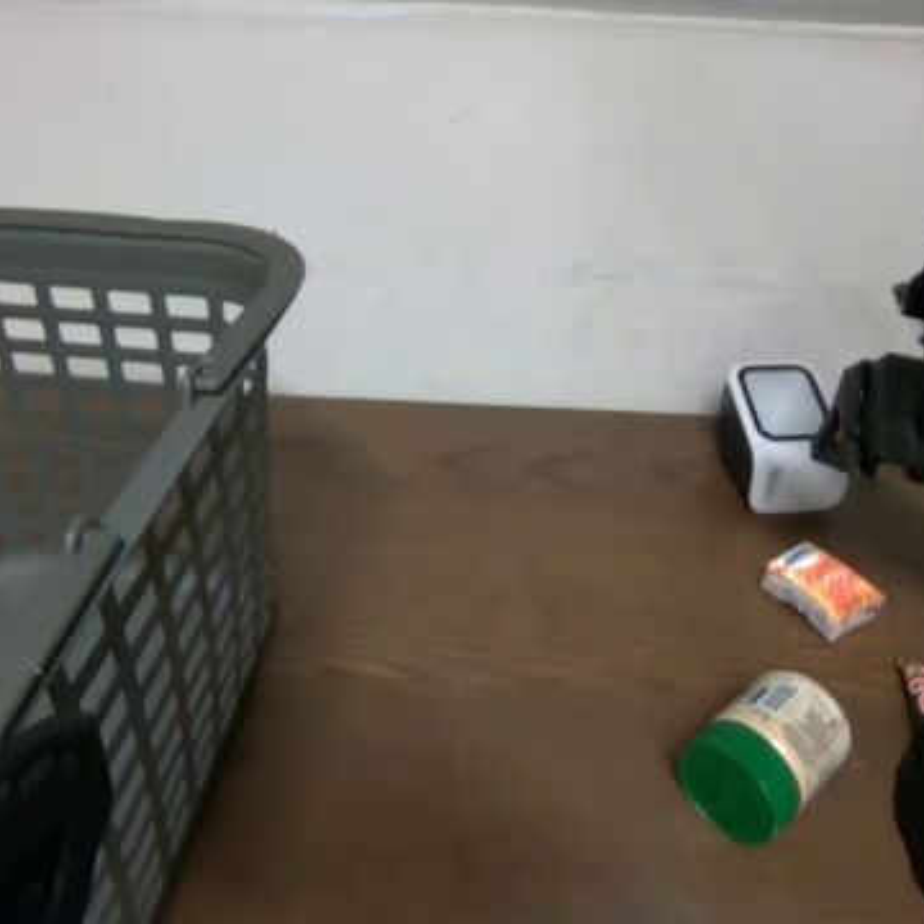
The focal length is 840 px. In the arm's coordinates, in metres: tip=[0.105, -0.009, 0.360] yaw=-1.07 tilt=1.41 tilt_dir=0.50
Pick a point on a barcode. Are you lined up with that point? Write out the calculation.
Barcode: at (773, 696)
Spot straight below the gripper: below the picture
Gap right in the picture ≈ 0.175 m
Gap up in the picture ≈ 0.258 m
Picture right, in the arm's axes = (cos(yaw), sin(yaw)) = (cos(-1.07), sin(-1.07)) = (0.480, -0.877)
Picture up, in the arm's axes = (-sin(yaw), cos(yaw)) = (0.877, 0.480)
Move = gap right × picture right + gap up × picture up = 0.175 × (0.480, -0.877) + 0.258 × (0.877, 0.480) = (0.310, -0.030) m
New position = tip + move = (0.105, -0.009) + (0.310, -0.030) = (0.415, -0.039) m
Distance to move = √(0.310² + (-0.030)²) = 0.311 m
Lined up (within 0.02 m)? 0.311 ≥ 0.02, so no
